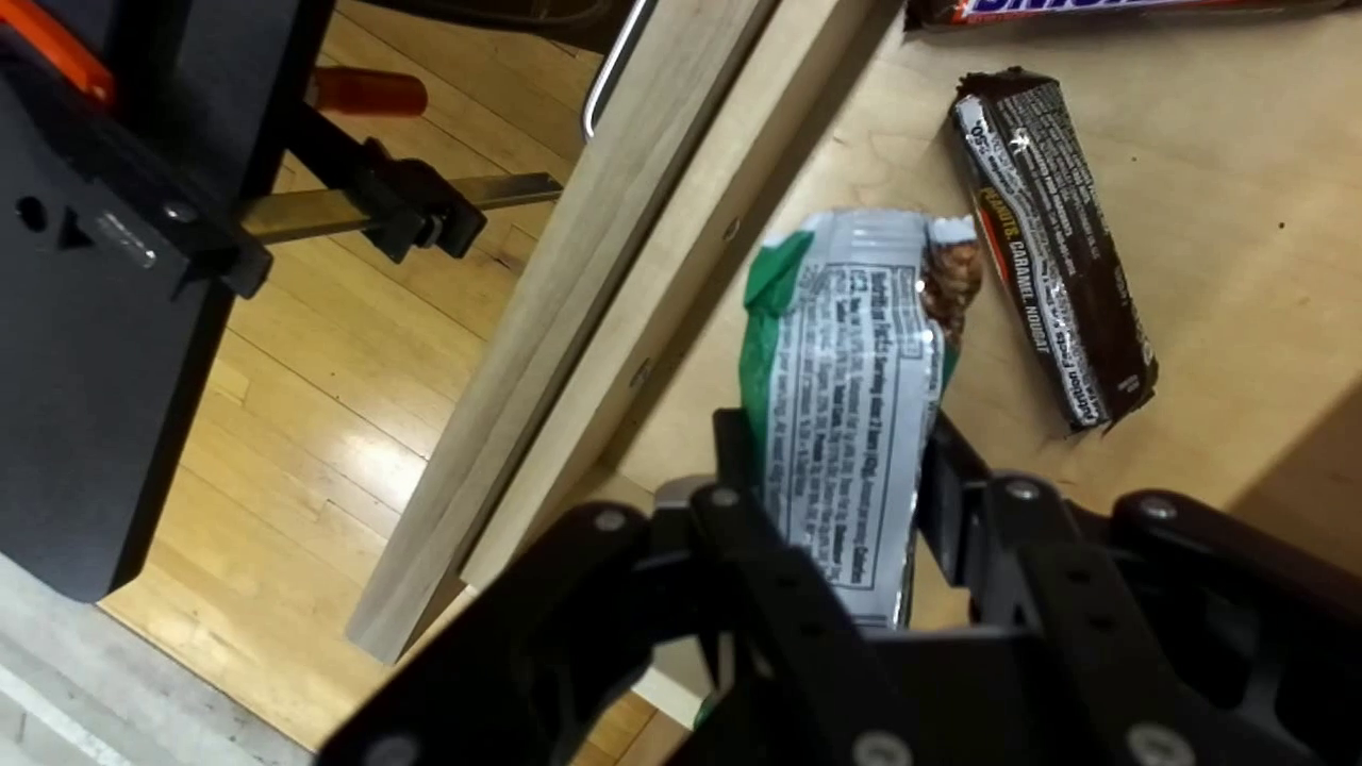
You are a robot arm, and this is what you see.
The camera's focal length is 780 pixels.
Question: How far is the dark brown bar from where the picture was taken? (in mm) No need to be exact.
Answer: I'd estimate 242 mm.

Question: How much does the dark brown bar measure along its longest side? (in mm) No need to be exact.
Answer: Best guess, 120 mm.

